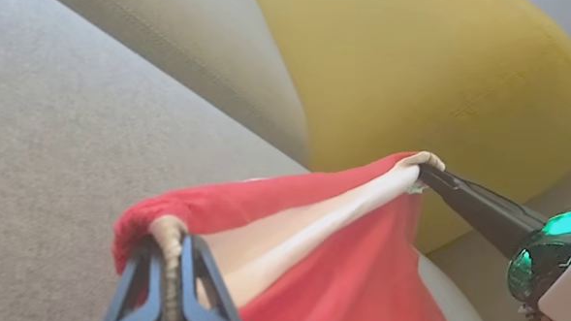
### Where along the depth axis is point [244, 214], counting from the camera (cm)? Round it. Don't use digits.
thirteen centimetres

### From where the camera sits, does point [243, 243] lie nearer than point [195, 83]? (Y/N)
Y

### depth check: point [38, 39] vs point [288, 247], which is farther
point [38, 39]

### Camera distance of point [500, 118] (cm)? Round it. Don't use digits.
seventy-two centimetres

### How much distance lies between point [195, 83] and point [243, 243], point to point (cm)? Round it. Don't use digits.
fifty centimetres

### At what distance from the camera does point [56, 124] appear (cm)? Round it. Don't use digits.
twenty centimetres

